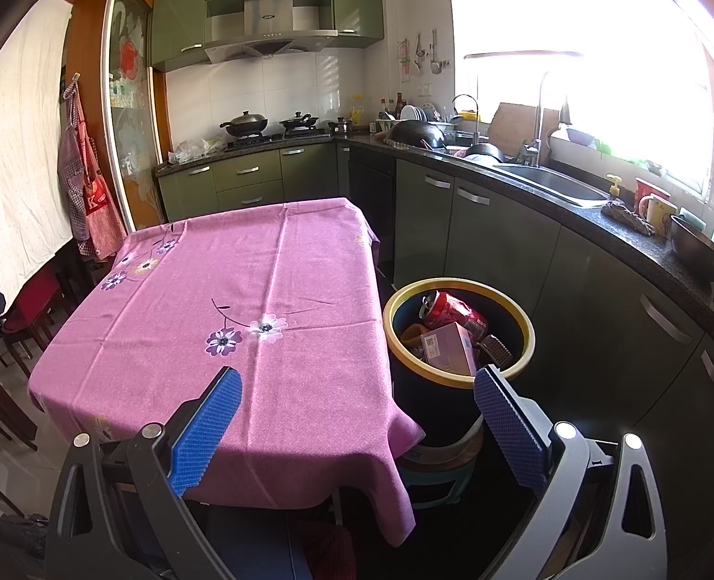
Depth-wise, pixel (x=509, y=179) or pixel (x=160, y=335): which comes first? pixel (x=160, y=335)
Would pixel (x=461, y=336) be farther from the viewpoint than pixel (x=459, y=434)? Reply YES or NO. NO
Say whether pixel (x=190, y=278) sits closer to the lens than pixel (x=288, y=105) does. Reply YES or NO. YES
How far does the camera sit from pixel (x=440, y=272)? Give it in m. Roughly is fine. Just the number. 1.05
